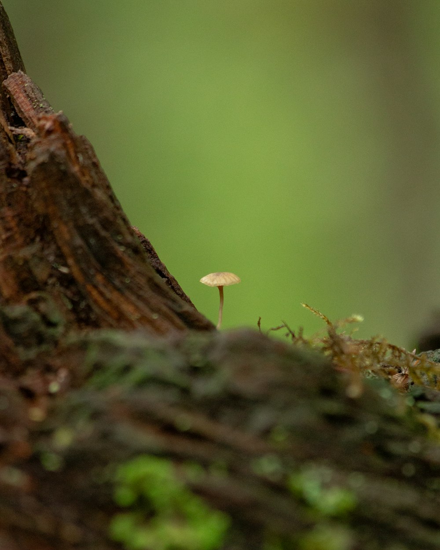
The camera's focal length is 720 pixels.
Tell me how far it is between the spot at pixel column 150, row 409 and the mushroom stem located at column 220, row 307. Give it in centimetres. Answer in JSON.
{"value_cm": 8.7}

Tell me how far it is between the spot at pixel column 12, row 134 and the mushroom located at column 220, row 284. Give it in centimetres. Answer in JSON.
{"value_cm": 7.2}

Tell me how far it is between the spot at pixel column 30, row 394 and the spot at pixel column 93, row 270. Give it in centimetres. Answer in JSON.
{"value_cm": 2.7}

Which one is more distant from the lens: the spot at pixel column 93, row 270 or the mushroom located at column 220, row 284? Answer in JSON.
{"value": "mushroom located at column 220, row 284"}

